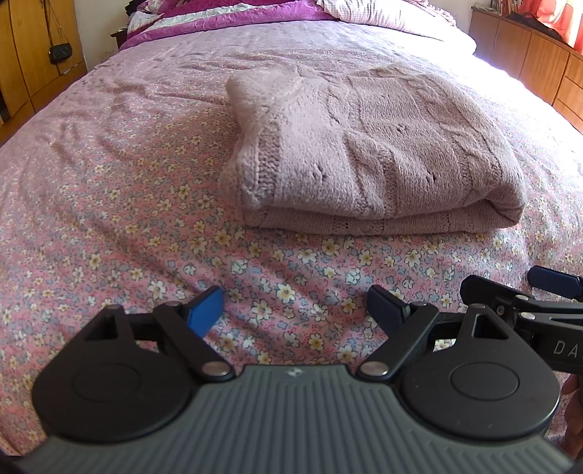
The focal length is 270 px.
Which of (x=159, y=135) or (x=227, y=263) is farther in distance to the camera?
(x=159, y=135)

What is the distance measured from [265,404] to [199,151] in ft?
0.692

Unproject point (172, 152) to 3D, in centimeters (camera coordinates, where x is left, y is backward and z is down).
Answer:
(10.9, -21.6, -6.3)

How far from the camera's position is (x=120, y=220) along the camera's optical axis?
158mm

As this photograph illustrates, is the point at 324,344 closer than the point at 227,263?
Yes

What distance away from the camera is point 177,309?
93mm

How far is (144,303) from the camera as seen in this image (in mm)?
126

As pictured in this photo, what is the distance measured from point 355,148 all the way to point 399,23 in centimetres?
136.1

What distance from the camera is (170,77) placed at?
39.2 centimetres

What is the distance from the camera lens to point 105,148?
23.5 cm

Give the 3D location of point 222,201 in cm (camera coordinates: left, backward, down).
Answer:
(4.9, -17.7, -1.5)

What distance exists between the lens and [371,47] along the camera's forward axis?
576 millimetres

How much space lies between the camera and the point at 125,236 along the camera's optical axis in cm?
14.9

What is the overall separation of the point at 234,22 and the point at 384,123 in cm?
118.8

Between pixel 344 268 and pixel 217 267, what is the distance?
7.0 cm

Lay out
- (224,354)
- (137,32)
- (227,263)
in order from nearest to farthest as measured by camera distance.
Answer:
(224,354)
(227,263)
(137,32)

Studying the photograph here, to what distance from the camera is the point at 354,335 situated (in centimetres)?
12.6

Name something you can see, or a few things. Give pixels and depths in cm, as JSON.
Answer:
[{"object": "floral bedspread", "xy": [109, 204], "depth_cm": 17.1}, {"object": "folded pink knit sweater", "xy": [372, 153], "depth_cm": 13.1}]
